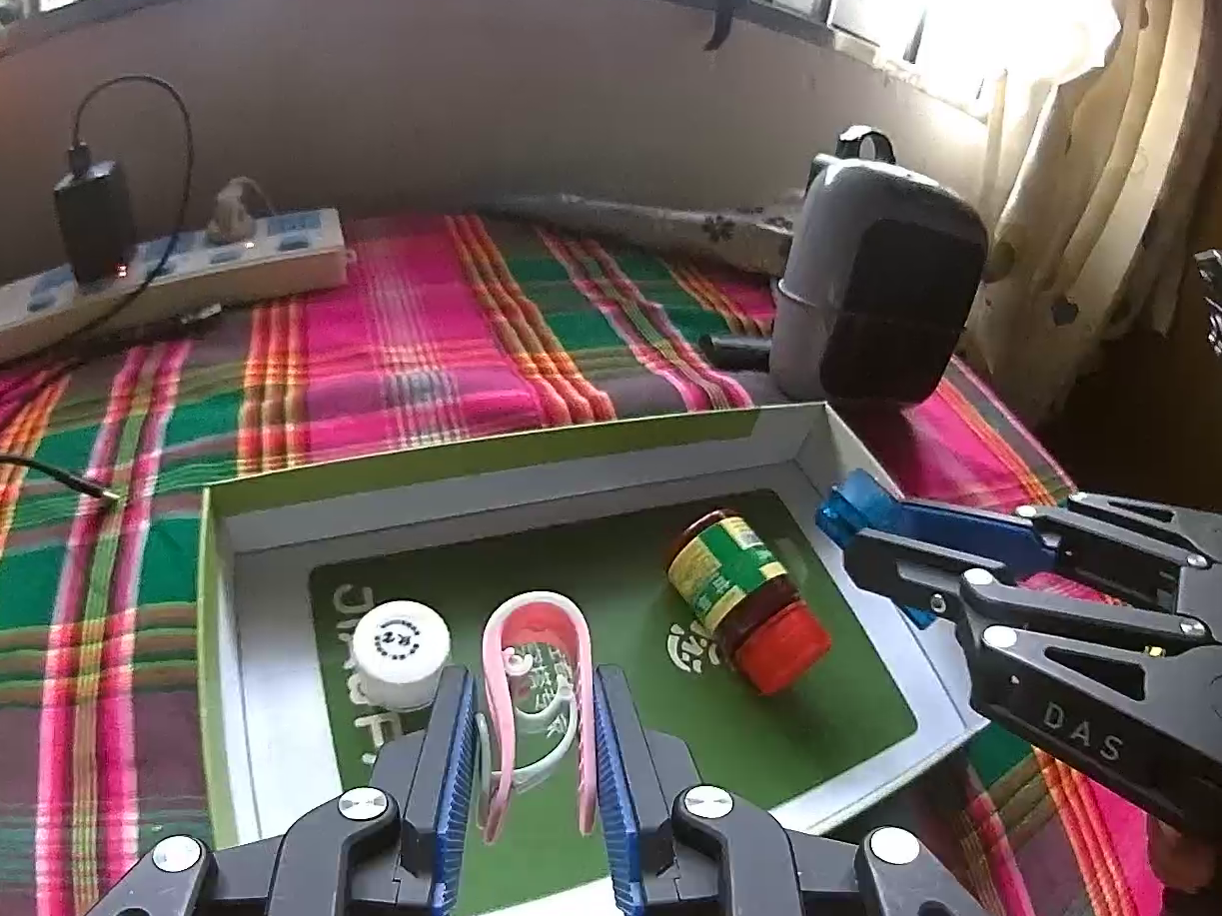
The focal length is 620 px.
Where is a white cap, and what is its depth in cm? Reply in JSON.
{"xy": [403, 642], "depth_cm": 16.3}
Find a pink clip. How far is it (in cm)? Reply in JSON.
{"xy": [536, 615], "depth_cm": 12.3}
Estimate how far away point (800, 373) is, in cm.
27.6
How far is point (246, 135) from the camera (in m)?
0.368
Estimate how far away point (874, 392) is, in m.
0.281
